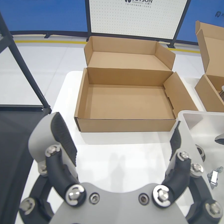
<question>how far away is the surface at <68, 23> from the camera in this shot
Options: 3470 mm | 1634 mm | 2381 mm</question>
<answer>1634 mm</answer>
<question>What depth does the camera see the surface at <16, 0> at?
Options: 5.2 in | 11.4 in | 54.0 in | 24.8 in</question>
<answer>54.0 in</answer>
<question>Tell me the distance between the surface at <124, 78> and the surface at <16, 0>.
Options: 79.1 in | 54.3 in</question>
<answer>79.1 in</answer>
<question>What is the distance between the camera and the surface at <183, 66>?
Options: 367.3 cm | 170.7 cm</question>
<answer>170.7 cm</answer>
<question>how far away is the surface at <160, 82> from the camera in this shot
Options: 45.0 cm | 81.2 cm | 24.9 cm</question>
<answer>45.0 cm</answer>
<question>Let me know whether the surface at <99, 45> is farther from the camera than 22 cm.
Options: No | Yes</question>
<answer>Yes</answer>
